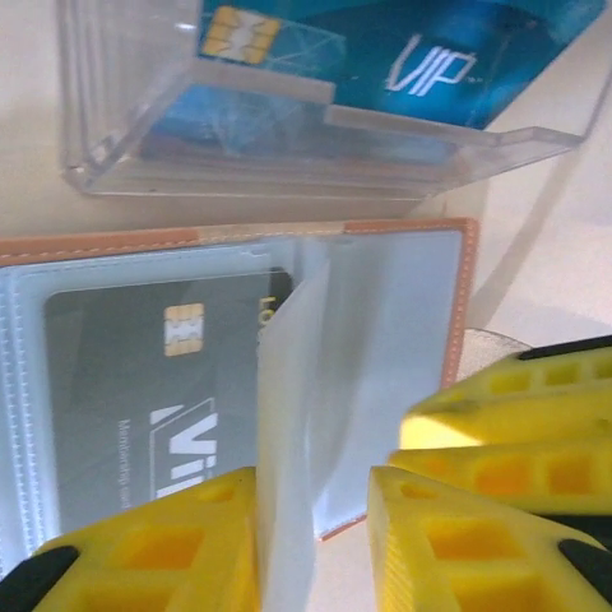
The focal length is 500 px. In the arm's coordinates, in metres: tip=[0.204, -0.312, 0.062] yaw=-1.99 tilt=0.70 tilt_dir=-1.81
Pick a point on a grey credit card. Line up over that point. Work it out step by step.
Grey credit card: at (143, 395)
Spot straight below the gripper: (217, 412)
Gap right in the picture ≈ -0.016 m
Gap up in the picture ≈ 0.009 m
Picture right, in the arm's axes = (cos(yaw), sin(yaw)) = (cos(-1.99), sin(-1.99)) = (-0.407, -0.913)
Picture up, in the arm's axes = (-sin(yaw), cos(yaw)) = (0.913, -0.407)
Move = gap right × picture right + gap up × picture up = -0.016 × (-0.407, -0.913) + 0.009 × (0.913, -0.407) = (0.015, 0.011) m
New position = tip + move = (0.204, -0.312) + (0.015, 0.011) = (0.219, -0.301) m
Distance to move = √(0.015² + 0.011²) = 0.019 m
Lined up to begin with (within 0.02 m)? 0.019 < 0.02, so yes
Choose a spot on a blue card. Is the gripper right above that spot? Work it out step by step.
Blue card: at (436, 58)
Spot straight below the gripper: (217, 412)
Gap right in the picture ≈ 0.042 m
Gap up in the picture ≈ 0.078 m
Picture right, in the arm's axes = (cos(yaw), sin(yaw)) = (cos(-1.99), sin(-1.99)) = (-0.407, -0.913)
Picture up, in the arm's axes = (-sin(yaw), cos(yaw)) = (0.913, -0.407)
Move = gap right × picture right + gap up × picture up = 0.042 × (-0.407, -0.913) + 0.078 × (0.913, -0.407) = (0.054, -0.070) m
New position = tip + move = (0.204, -0.312) + (0.054, -0.070) = (0.258, -0.382) m
Distance to move = √(0.054² + (-0.070)²) = 0.088 m
Lined up (within 0.02 m)? 0.088 ≥ 0.02, so no
